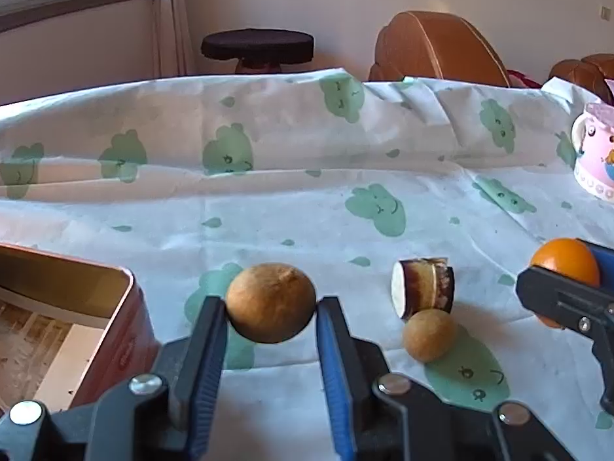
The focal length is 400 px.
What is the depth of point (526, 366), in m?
0.167
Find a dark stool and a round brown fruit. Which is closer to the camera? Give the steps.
Dark stool: at (262, 50), depth ≈ 185.5 cm
Round brown fruit: at (269, 299), depth ≈ 11.0 cm
Compare the depths: 11.0 < 185.5
Closer to the camera: round brown fruit
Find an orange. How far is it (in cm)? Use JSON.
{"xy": [571, 258], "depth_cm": 13.0}
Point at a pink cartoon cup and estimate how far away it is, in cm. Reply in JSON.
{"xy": [611, 140], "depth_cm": 28.8}
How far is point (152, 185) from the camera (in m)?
0.300
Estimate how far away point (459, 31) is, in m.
1.204
